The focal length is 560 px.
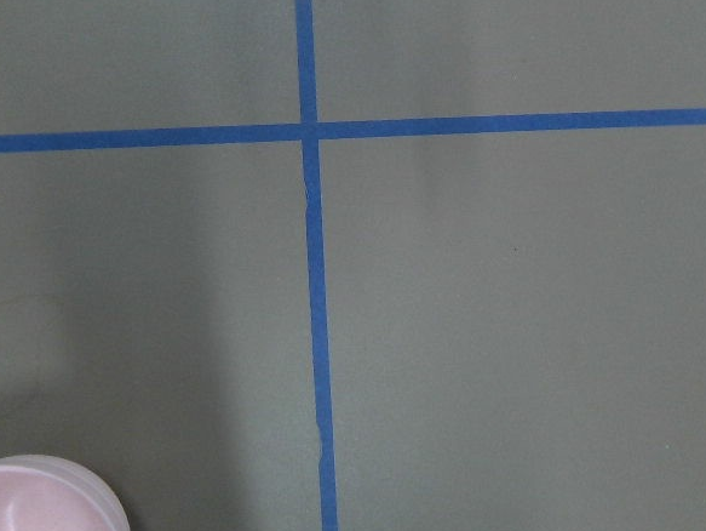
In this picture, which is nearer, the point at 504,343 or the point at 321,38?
the point at 321,38

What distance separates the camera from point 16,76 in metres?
0.32

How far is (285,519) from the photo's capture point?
0.36 meters

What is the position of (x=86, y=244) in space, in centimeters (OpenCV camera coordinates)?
(-15.9, -1.3, 33.4)

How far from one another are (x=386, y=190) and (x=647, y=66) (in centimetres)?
18.2

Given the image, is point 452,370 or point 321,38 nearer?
point 321,38

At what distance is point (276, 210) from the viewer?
340mm

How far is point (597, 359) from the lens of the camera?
1.193 feet

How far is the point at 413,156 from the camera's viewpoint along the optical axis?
344 mm

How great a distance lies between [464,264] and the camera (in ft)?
1.15

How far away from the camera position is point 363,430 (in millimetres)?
356

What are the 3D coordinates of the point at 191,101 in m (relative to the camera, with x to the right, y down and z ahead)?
(-0.095, -0.097, 0.331)

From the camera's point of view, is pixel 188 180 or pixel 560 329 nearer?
pixel 188 180

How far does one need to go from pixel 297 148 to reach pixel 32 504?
0.27 metres

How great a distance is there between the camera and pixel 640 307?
14.28 inches

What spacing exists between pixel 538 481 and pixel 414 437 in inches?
3.50

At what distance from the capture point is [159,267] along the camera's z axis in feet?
1.11

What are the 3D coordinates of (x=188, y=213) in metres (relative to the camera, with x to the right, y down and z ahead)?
(-0.099, -0.031, 0.337)

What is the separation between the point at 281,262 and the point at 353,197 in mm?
60

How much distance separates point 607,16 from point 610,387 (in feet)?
0.77

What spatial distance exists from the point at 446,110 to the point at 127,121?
19.1cm
